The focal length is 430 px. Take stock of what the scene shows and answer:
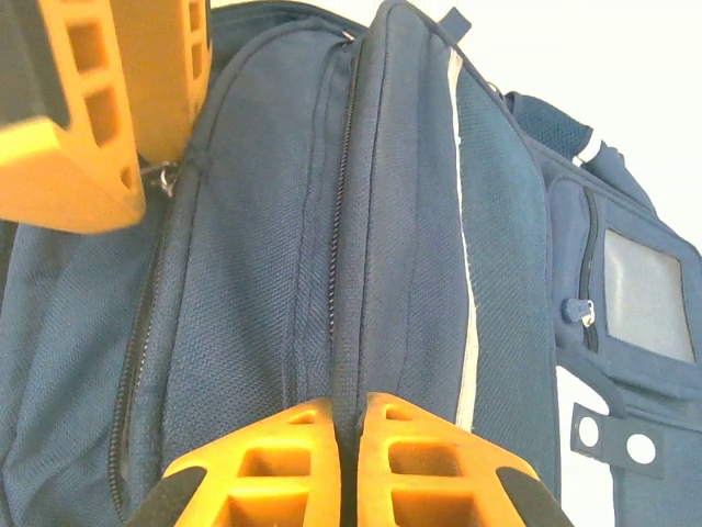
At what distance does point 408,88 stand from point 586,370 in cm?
19.9

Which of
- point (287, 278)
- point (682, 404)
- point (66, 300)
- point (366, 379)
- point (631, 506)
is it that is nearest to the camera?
point (366, 379)

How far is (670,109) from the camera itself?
1.489 ft

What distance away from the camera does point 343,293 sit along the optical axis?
0.10 m

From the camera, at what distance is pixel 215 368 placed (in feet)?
0.34

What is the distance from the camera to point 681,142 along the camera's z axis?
447mm

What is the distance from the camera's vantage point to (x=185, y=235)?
0.12 metres

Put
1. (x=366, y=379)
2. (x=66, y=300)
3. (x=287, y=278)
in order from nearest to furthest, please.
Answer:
1. (x=366, y=379)
2. (x=287, y=278)
3. (x=66, y=300)

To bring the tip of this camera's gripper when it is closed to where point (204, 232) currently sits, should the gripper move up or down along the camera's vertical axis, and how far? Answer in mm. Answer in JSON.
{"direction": "up", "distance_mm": 42}

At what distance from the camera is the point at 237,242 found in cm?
11.9

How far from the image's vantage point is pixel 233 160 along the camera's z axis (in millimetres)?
131

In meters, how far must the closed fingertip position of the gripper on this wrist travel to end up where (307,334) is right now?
0.02

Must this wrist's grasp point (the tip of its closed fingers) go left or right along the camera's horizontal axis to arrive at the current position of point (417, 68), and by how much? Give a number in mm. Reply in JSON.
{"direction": "right", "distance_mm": 24}

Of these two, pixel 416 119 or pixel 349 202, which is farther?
pixel 416 119

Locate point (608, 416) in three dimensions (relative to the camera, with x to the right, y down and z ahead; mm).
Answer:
(149, 89, 245)

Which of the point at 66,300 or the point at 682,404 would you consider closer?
the point at 66,300

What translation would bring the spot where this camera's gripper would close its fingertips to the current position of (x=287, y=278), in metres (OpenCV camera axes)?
(-0.017, -0.029, 0.020)

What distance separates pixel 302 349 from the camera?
0.11m

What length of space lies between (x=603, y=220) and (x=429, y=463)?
0.28 metres

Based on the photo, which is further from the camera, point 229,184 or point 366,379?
point 229,184

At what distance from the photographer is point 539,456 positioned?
0.16 metres

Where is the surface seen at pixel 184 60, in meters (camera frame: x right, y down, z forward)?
(-0.044, -0.054, 0.115)

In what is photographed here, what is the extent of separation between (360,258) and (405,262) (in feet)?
0.08

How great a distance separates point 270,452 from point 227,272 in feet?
0.18

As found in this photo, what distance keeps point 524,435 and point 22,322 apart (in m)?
0.18

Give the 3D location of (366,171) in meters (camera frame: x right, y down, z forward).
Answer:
(0.005, -0.024, 0.115)

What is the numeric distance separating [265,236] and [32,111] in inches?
2.56
